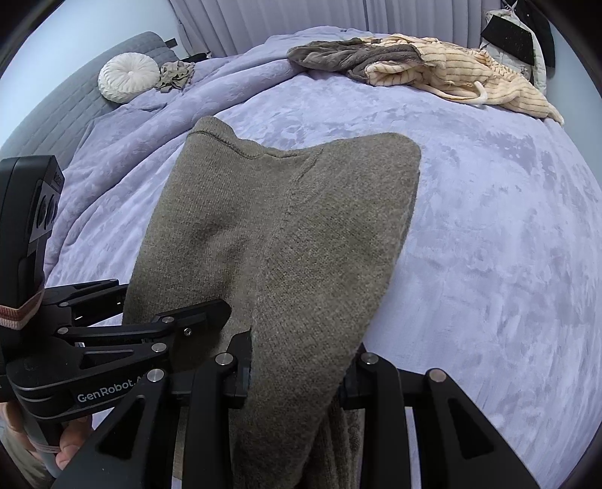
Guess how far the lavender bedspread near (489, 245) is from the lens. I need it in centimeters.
19.1

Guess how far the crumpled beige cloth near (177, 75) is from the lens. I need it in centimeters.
75.4

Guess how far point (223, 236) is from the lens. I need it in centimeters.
16.1

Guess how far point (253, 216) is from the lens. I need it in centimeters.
17.2

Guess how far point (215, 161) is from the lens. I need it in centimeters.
17.9

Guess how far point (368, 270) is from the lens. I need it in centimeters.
8.2

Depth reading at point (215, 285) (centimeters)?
14.7

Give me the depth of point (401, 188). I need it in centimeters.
8.7

